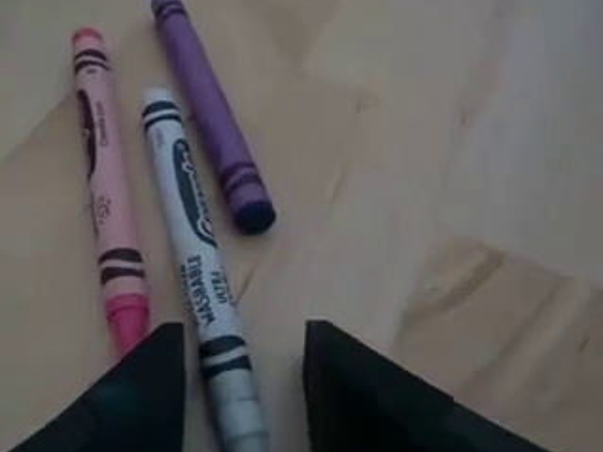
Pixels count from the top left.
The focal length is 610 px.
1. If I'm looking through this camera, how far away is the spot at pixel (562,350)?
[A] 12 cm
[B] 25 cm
A
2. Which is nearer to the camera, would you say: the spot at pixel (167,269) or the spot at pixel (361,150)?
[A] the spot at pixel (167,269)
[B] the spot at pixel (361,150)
A
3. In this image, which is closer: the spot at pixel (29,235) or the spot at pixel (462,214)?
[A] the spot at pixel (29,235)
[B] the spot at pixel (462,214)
A
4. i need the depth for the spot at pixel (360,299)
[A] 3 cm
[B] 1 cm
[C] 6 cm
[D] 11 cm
D
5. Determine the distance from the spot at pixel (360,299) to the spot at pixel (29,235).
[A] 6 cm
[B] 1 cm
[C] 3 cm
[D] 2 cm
A
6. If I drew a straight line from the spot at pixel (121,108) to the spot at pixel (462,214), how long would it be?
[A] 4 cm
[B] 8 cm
B
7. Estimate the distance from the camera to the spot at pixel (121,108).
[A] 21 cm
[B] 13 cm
B
